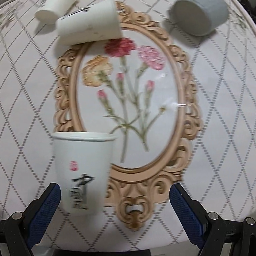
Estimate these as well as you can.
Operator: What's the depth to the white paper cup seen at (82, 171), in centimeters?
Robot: Approximately 13.4 cm
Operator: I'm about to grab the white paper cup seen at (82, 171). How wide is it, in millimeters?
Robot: Approximately 54 mm
